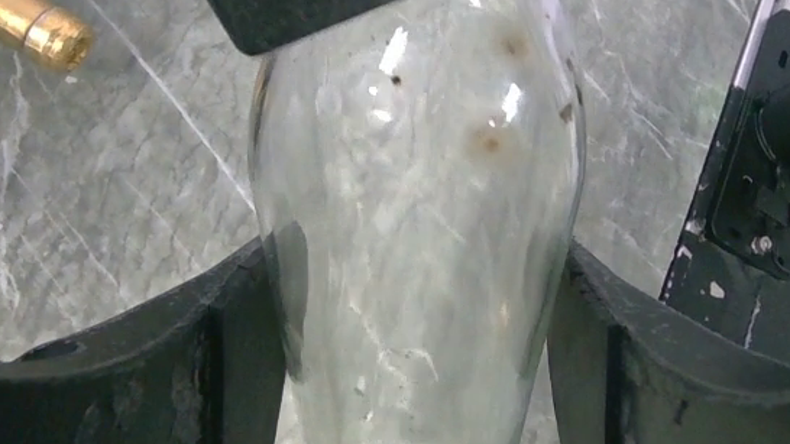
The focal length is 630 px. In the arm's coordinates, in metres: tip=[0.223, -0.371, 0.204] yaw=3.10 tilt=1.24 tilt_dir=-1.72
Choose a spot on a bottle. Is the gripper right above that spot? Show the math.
Bottle: at (414, 169)
Going straight down, the gripper lands at: (424, 239)
Offset right in the picture ≈ -0.013 m
Offset up in the picture ≈ 0.001 m
Picture right, in the arm's axes = (cos(yaw), sin(yaw)) = (cos(3.10), sin(3.10)) = (-0.999, 0.042)
Picture up, in the arm's axes = (-sin(yaw), cos(yaw)) = (-0.042, -0.999)
Move = offset right · picture right + offset up · picture up = -0.013 · (-0.999, 0.042) + 0.001 · (-0.042, -0.999) = (0.013, -0.002) m
Target = tip + move = (0.223, -0.371) + (0.013, -0.002) = (0.236, -0.373) m
Length of the move = √(0.013² + (-0.002)²) = 0.013 m
Lined up (within 0.02 m)? 0.013 < 0.02, so yes
